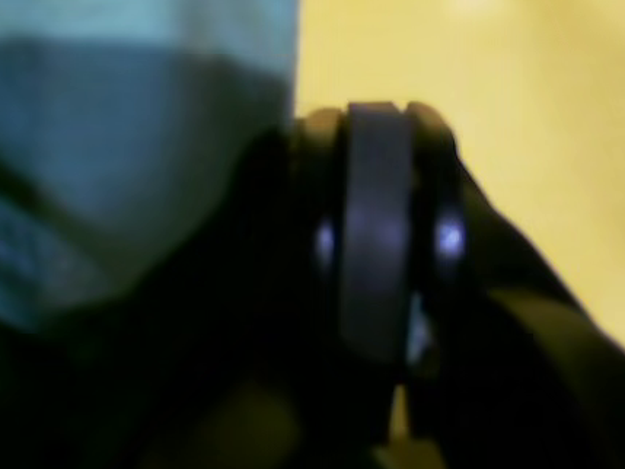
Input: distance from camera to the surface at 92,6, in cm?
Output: 11 centimeters
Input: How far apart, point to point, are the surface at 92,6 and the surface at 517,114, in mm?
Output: 76 millimeters
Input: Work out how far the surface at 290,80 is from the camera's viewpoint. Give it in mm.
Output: 122 millimeters
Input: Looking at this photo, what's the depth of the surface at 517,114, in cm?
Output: 14 centimeters
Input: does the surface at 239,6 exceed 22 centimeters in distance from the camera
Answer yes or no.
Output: No
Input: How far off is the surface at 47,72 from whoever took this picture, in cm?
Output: 11 centimeters
